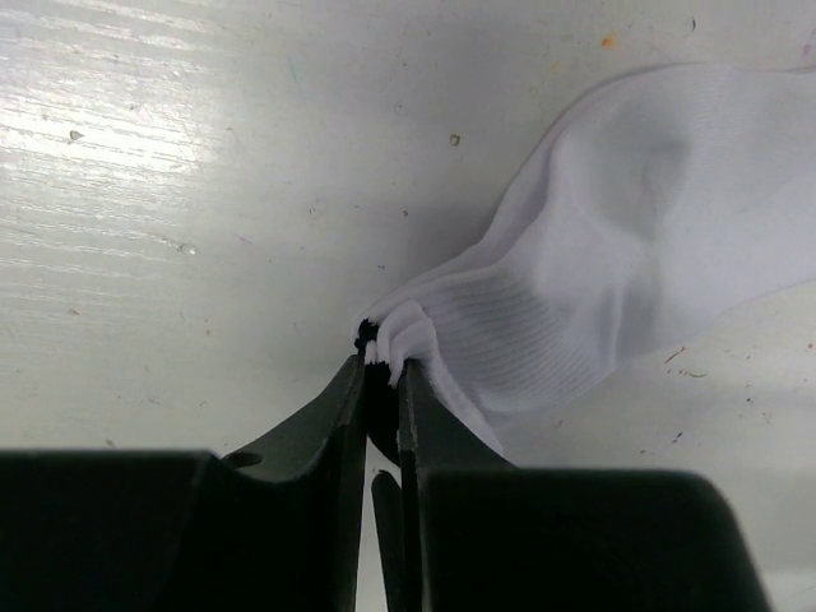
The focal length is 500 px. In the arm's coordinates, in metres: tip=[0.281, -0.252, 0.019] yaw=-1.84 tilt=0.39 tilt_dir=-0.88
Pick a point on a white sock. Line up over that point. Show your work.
White sock: pixel (638, 255)
Spot straight below the gripper: (386, 368)
Gap right in the picture ~ 0.084 m
Gap up in the picture ~ 0.025 m
Picture right, in the arm's axes = (cos(yaw), sin(yaw)) = (cos(-1.84), sin(-1.84)) = (-0.266, -0.964)
Picture up, in the arm's axes = (-sin(yaw), cos(yaw)) = (0.964, -0.266)
Move = gap right * picture right + gap up * picture up = 0.084 * (-0.266, -0.964) + 0.025 * (0.964, -0.266) = (0.002, -0.088) m
Target = tip + move = (0.281, -0.252) + (0.002, -0.088) = (0.283, -0.340) m
Length of the move = sqrt(0.002**2 + (-0.088)**2) = 0.088 m
Lined up before moving (within 0.02 m)? 0.088 >= 0.02, so no
